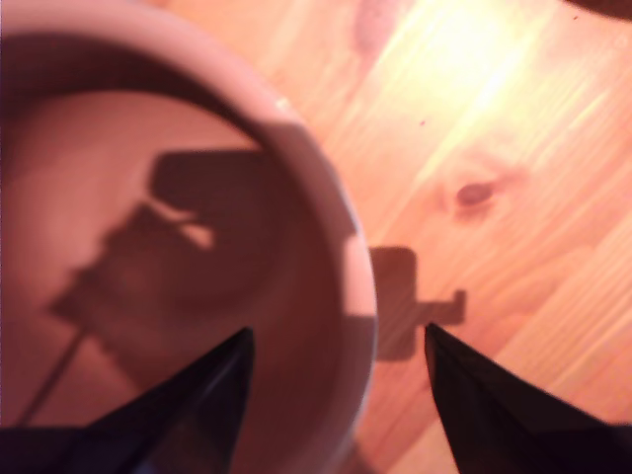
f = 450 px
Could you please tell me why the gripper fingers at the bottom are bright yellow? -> The gripper fingers at the bottom are actually dark, not bright yellow.
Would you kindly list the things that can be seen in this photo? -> I can see part of a round pinkish dish or bowl, a wooden surface, two dark gripper fingers, some shadows and a dark edge in the top right corner.
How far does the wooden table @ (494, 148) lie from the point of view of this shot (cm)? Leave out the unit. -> 21.8
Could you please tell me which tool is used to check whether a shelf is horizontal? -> A spirit level.
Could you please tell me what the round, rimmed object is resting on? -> The round, rimmed object is resting on a wooden surface.
